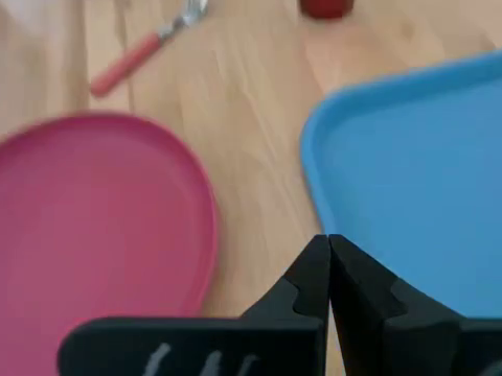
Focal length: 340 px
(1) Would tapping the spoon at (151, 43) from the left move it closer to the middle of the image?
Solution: Yes.
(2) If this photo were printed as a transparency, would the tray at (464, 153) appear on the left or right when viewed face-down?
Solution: Left.
